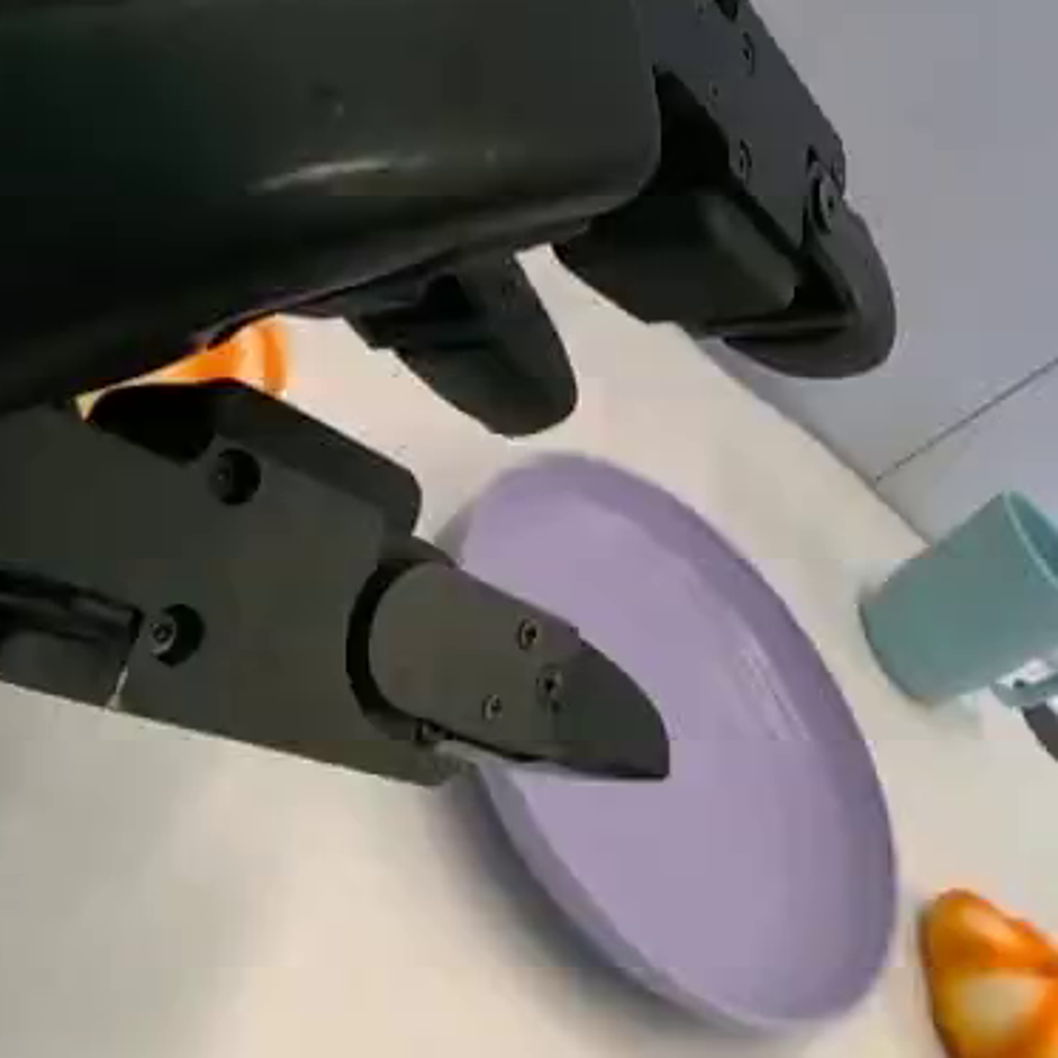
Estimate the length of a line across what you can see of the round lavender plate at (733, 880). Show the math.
Actual span ≈ 19.2 cm
Edges: (506, 477), (824, 1018)
Apparent span = √((824 − 506)² + (1018 − 477)²) = 628 px
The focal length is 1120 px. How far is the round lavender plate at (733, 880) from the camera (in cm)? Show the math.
Depth = focal length × actual span / apparent span = 1120 × 19.2 / 628 = 34.2 cm
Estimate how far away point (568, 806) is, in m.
0.322
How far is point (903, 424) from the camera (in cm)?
68.3
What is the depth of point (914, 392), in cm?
66.8
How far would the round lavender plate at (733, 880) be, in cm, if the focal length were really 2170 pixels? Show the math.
Depth = focal length × actual span / apparent span = 2170 × 19.2 / 628 = 66.3 cm
